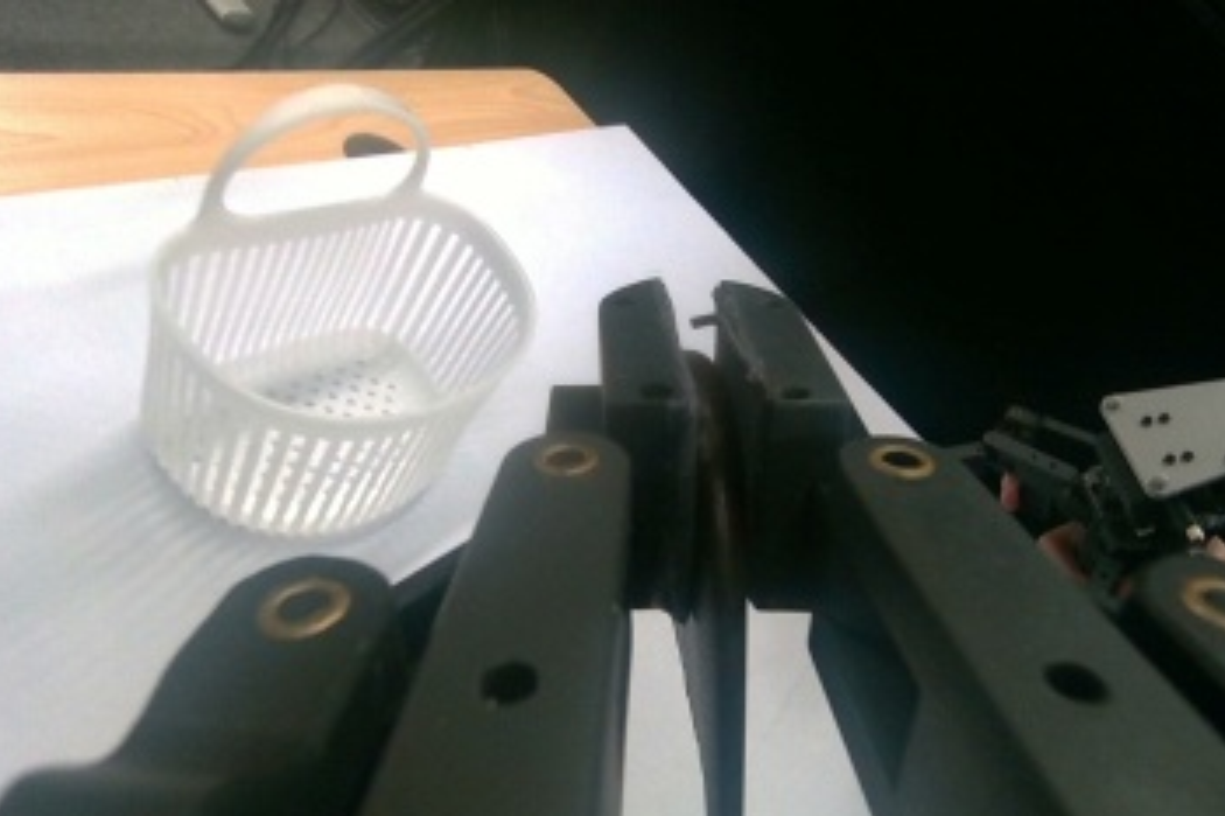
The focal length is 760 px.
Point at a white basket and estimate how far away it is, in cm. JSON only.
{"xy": [344, 309], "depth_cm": 34.3}
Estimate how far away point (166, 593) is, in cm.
26.3
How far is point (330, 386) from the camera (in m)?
0.346
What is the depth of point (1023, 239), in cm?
112.5
